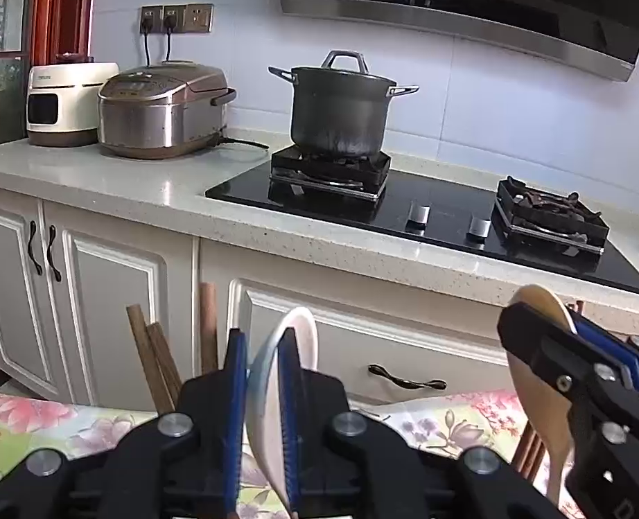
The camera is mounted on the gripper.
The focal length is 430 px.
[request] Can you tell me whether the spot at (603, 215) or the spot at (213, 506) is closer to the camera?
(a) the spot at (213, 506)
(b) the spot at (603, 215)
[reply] a
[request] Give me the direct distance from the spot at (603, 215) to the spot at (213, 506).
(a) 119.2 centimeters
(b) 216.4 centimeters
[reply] a
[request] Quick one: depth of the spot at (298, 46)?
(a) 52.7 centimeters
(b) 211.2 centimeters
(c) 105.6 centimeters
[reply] c
